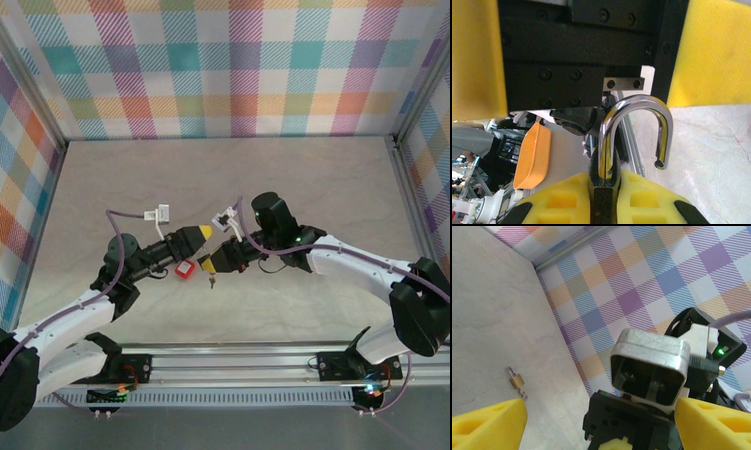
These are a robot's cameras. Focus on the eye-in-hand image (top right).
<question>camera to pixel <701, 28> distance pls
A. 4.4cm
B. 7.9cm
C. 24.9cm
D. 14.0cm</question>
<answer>B.</answer>
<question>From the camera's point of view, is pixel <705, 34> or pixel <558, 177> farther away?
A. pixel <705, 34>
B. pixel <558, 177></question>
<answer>B.</answer>
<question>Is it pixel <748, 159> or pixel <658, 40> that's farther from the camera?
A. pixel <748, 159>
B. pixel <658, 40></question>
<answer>A.</answer>
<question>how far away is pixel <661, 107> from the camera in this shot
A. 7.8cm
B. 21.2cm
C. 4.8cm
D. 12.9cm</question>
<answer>A.</answer>
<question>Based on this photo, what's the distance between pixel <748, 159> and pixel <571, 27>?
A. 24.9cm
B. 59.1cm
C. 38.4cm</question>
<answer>A.</answer>
